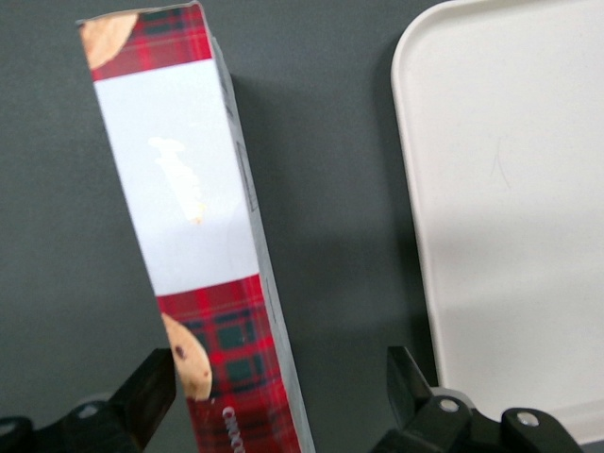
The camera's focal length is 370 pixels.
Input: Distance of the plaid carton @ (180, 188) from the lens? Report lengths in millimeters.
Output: 119 mm.
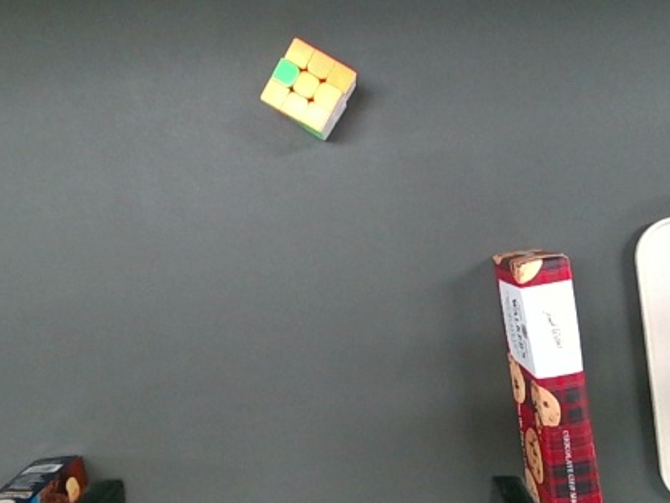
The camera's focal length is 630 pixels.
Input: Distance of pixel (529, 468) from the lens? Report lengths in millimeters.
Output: 553 mm.
